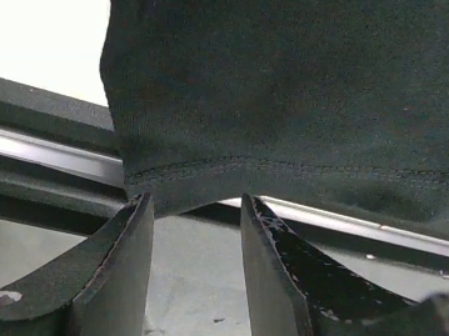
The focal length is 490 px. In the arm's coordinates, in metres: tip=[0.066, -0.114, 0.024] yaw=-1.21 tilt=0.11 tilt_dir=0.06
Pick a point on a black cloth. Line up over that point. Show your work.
Black cloth: at (354, 24)
Going straight down, the gripper lands at: (193, 163)
Offset right in the picture ≈ 0.042 m
Offset up in the picture ≈ 0.052 m
Picture right, in the arm's axes = (cos(yaw), sin(yaw)) = (cos(-1.21), sin(-1.21)) = (0.353, -0.936)
Picture up, in the arm's axes = (-sin(yaw), cos(yaw)) = (0.936, 0.353)
Move = offset right × picture right + offset up × picture up = 0.042 × (0.353, -0.936) + 0.052 × (0.936, 0.353) = (0.063, -0.021) m
Target = tip + move = (0.066, -0.114) + (0.063, -0.021) = (0.129, -0.135) m
Distance to move = √(0.063² + (-0.021)²) = 0.066 m
Lined up already (within 0.02 m)? 0.066 ≥ 0.02, so no
